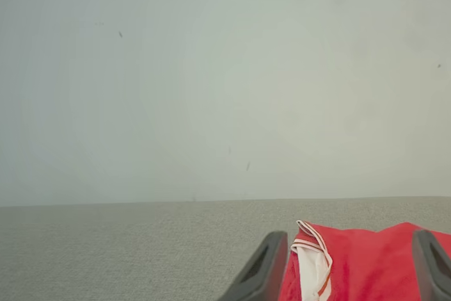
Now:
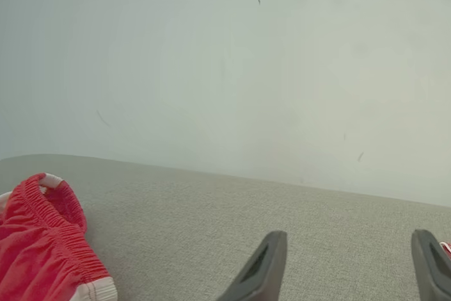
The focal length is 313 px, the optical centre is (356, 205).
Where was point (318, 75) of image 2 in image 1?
[192, 99]
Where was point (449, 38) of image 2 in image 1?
[303, 58]
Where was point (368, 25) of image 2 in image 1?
[230, 51]
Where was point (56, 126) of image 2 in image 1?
out of view
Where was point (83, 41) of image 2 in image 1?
out of view
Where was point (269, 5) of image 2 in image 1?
[131, 38]
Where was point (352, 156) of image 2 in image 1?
[239, 169]
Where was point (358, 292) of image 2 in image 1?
[233, 272]
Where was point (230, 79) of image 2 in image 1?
[102, 111]
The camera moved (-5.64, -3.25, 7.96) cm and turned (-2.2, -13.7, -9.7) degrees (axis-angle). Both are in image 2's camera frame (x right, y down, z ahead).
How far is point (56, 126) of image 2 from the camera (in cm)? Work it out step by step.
In image 1: out of view, so can't triangulate
Depth ~ 68.6 cm
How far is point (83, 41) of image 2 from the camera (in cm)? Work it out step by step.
In image 1: out of view, so can't triangulate
Depth ~ 58.1 cm
